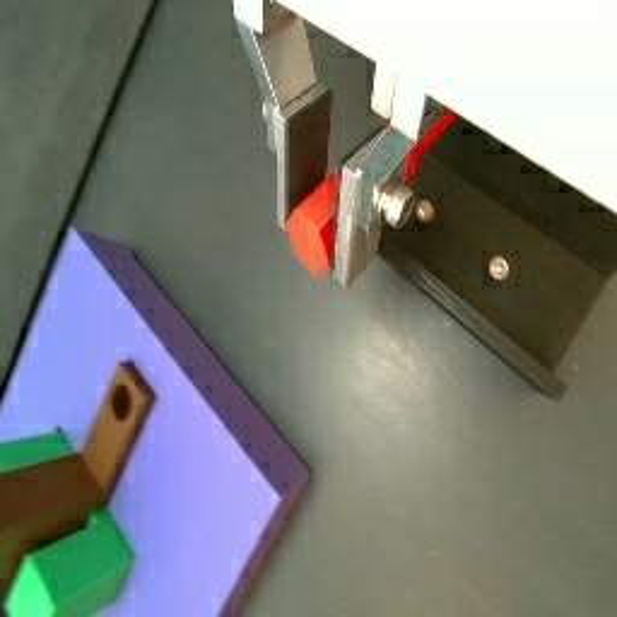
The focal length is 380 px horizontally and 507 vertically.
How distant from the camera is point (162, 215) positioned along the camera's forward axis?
0.332m

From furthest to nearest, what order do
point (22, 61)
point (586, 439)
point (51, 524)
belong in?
point (22, 61) > point (51, 524) > point (586, 439)

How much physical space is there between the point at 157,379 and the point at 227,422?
0.185ft

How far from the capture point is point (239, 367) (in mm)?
292

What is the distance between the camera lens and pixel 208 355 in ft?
0.948

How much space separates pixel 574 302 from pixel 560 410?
0.046 meters

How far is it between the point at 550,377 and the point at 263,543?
178 mm

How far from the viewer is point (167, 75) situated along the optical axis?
340mm

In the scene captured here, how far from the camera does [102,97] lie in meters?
0.352

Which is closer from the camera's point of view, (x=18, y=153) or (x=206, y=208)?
(x=206, y=208)

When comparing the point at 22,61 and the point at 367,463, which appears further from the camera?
the point at 22,61

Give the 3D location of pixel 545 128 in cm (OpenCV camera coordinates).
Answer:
(4.0, -2.2, 6.1)

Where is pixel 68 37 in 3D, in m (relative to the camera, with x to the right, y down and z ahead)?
(-0.206, -0.182, 0.332)

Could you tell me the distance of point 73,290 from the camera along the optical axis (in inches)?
11.47

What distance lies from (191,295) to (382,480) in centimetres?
18.4

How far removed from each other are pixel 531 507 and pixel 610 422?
54mm

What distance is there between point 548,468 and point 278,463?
0.157 m

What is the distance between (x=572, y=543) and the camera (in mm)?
205

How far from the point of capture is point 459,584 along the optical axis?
0.738 feet

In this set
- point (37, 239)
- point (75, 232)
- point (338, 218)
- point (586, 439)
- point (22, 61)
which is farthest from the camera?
point (37, 239)

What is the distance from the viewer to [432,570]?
23.1 cm

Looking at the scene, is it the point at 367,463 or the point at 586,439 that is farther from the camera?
the point at 367,463

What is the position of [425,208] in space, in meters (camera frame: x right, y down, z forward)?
(0.077, -0.048, 0.232)
